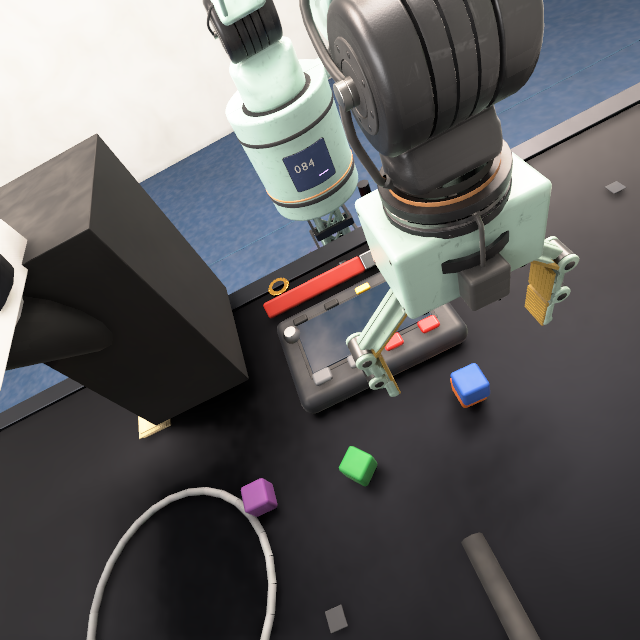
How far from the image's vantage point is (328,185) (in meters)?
1.205

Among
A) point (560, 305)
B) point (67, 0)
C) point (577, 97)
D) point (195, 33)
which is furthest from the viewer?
point (195, 33)

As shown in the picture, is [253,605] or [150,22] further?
[150,22]

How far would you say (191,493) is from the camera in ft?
2.251

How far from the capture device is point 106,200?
54.7cm

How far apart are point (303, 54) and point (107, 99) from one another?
1438 millimetres

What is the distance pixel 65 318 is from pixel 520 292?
26.95 inches

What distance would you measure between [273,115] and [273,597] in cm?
99.9

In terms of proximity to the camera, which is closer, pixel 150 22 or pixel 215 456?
pixel 215 456

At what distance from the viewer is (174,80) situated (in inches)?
115.17

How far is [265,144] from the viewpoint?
1.085 metres

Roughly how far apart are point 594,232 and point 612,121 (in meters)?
0.309

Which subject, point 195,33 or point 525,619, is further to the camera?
point 195,33

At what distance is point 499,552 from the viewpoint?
1.676ft

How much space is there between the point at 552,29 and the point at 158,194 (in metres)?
2.874

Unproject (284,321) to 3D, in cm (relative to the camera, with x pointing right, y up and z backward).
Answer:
(-6.7, -0.3, -78.4)

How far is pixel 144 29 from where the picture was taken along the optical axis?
8.767 ft

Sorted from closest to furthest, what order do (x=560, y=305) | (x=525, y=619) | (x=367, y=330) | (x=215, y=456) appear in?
(x=367, y=330), (x=525, y=619), (x=560, y=305), (x=215, y=456)

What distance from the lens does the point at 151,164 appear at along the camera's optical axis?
10.775 ft

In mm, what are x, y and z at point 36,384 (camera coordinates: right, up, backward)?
(-1623, -369, -2365)

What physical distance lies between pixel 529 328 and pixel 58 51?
3277 mm

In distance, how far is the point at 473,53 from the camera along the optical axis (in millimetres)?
192

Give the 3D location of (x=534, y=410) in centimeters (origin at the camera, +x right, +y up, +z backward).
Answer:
(30.5, -12.9, -58.8)
